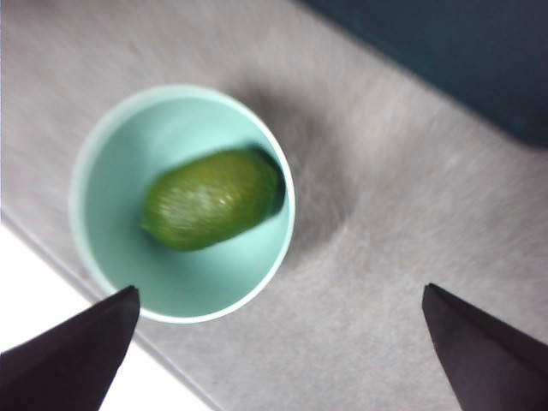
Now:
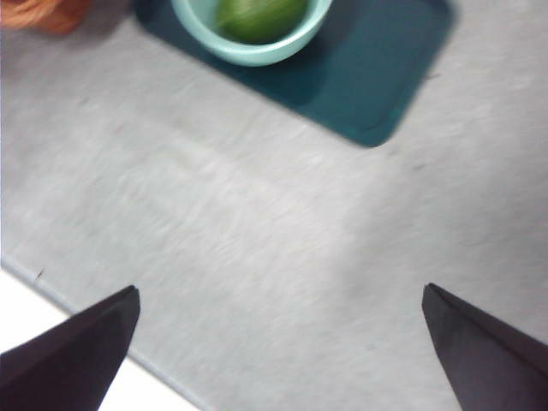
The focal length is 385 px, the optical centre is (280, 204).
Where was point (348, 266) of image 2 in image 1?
hidden
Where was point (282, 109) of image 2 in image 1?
[408, 76]
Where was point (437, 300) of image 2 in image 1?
on the gripper
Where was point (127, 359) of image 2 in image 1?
[184, 386]
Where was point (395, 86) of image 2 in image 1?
out of view
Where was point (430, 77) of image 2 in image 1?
out of view
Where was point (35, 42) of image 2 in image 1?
out of view
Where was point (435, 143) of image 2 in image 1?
out of view
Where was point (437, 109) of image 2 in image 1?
out of view
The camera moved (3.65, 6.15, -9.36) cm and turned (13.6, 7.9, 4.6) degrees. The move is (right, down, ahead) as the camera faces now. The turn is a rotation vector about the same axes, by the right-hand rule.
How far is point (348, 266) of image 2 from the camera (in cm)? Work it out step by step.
Same point in image 1: hidden, so can't triangulate
Depth by eye ≈ 31.0 cm
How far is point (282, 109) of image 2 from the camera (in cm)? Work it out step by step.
Same point in image 1: (408, 76)
Lens distortion: small
Without the rotation = (408, 76) rotated by (-13.6, -7.9, -4.6) degrees = (340, 167)
Parallax in x = 340 − 282 = 58 px
Pixels from centre = 340 − 280 = 60 px
Depth = (focal length × move right − pixels from centre × move ahead) / parallax = (385 × 3.65 − 60 × (-9.36)) / 58 = (1405.25 − (-561.6)) / 58 = 1966.85 / 58 = 33.9 cm
